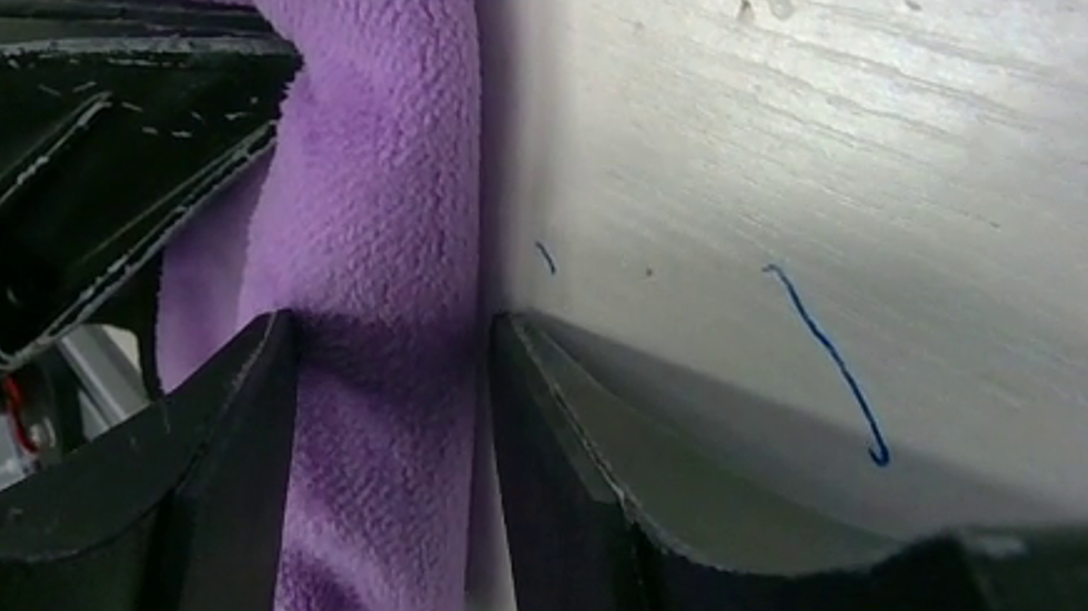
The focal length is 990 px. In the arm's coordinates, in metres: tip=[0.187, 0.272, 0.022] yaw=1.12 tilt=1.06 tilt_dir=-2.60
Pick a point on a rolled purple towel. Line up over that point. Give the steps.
Rolled purple towel: pixel (358, 33)
Spot straight below the gripper: (392, 338)
Offset right in the picture ≈ -0.001 m
Offset up in the picture ≈ 0.046 m
Picture right, in the arm's axes = (cos(yaw), sin(yaw)) = (cos(1.12), sin(1.12)) = (0.436, 0.900)
Picture up, in the arm's axes = (-sin(yaw), cos(yaw)) = (-0.900, 0.436)
Move = offset right × picture right + offset up × picture up = -0.001 × (0.436, 0.900) + 0.046 × (-0.900, 0.436) = (-0.042, 0.019) m
Target = tip + move = (0.187, 0.272) + (-0.042, 0.019) = (0.145, 0.291) m
Distance to move = √((-0.042)² + 0.019²) = 0.046 m
Lined up to begin with (within 0.02 m)? 0.046 ≥ 0.02, so no
